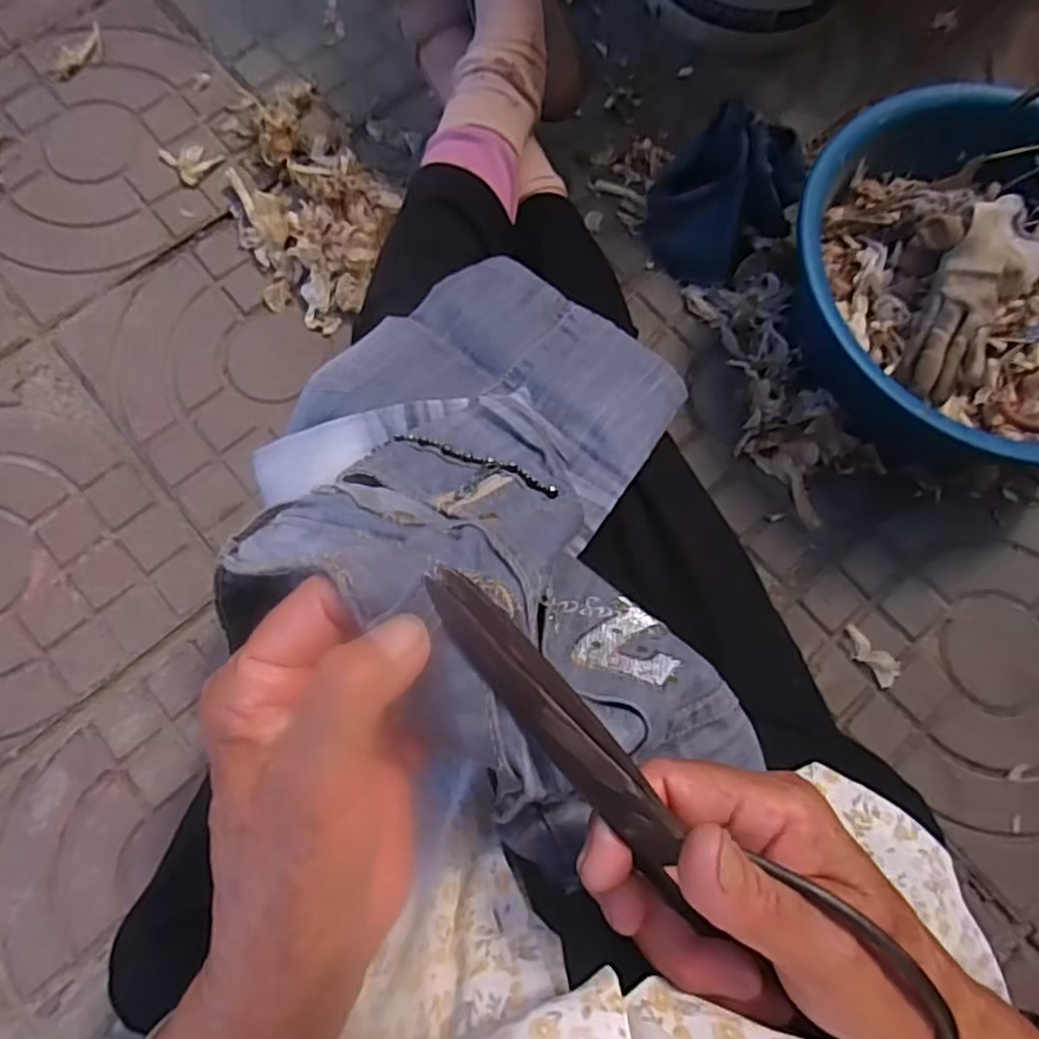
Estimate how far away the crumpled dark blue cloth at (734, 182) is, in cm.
65.7
